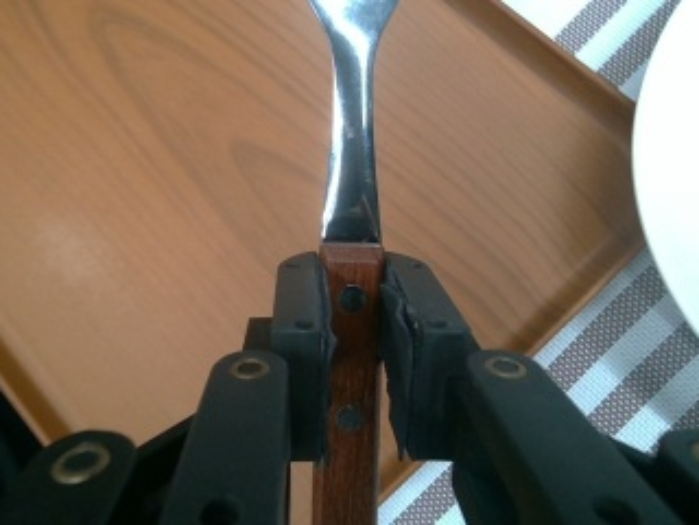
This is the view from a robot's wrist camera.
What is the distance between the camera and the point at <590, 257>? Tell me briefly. The point at <590, 257> sits 19.7 centimeters from the camera.
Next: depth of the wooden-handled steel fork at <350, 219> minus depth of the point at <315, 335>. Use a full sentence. From the viewpoint, the wooden-handled steel fork at <350, 219> is farther than the point at <315, 335> by approximately 2.7 centimeters.
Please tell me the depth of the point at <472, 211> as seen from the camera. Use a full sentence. The estimated depth of the point at <472, 211> from the camera is 20.4 centimeters.
